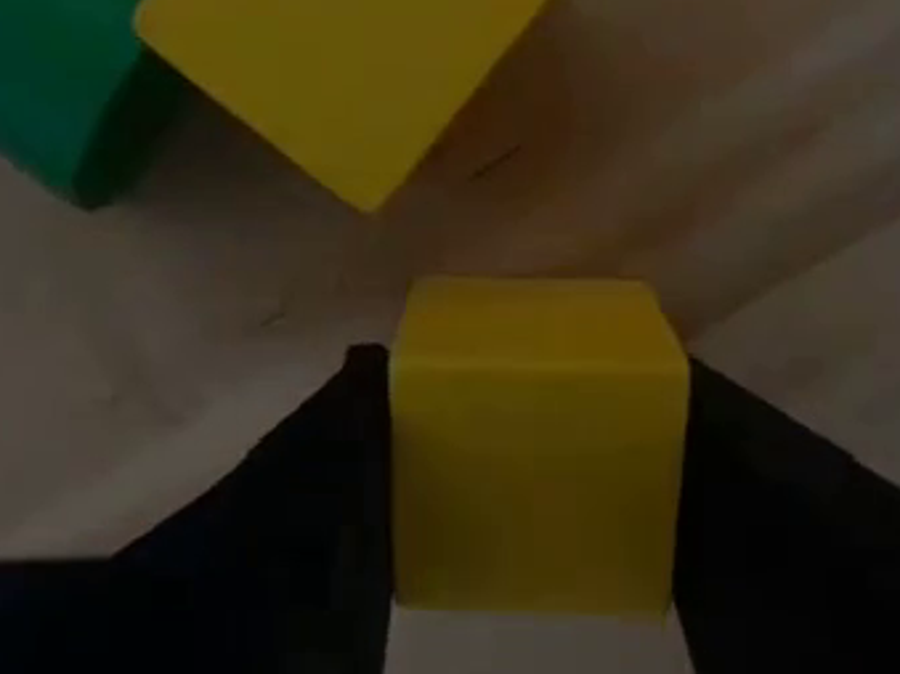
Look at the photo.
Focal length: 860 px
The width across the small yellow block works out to 2.8 centimeters.
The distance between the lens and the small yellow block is 8.4 centimeters.
